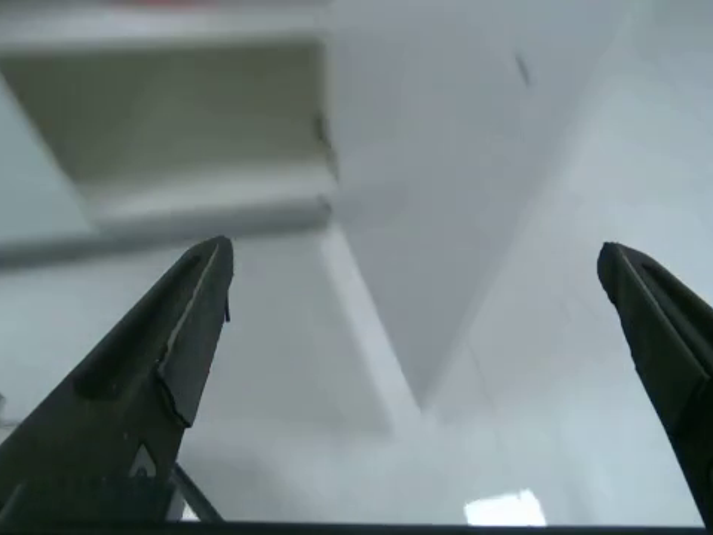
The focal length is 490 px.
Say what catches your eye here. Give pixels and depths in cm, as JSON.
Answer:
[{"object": "cabinet door", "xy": [459, 179], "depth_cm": 33.7}]

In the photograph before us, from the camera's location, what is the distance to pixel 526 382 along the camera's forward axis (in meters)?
0.734

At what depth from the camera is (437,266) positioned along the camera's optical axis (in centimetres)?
42.9

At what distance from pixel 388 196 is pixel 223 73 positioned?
53.7cm

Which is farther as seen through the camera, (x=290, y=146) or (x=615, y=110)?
(x=615, y=110)

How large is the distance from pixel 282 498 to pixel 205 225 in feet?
1.573

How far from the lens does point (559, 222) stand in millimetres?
906

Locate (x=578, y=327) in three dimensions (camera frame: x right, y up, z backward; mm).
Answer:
(375, -102, -786)

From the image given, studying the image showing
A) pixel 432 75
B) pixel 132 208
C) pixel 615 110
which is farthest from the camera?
pixel 615 110

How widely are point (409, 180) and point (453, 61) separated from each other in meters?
0.149

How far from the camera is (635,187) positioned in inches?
37.80

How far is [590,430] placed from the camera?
69.6 cm

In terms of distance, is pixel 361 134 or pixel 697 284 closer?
pixel 361 134

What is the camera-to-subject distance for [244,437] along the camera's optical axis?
684 mm

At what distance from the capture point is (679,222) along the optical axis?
0.917m

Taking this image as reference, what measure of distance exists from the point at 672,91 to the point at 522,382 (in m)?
0.906

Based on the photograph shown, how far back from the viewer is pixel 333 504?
63.9 cm

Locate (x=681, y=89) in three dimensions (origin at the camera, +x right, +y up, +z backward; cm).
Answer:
(81.2, 44.5, -114.3)
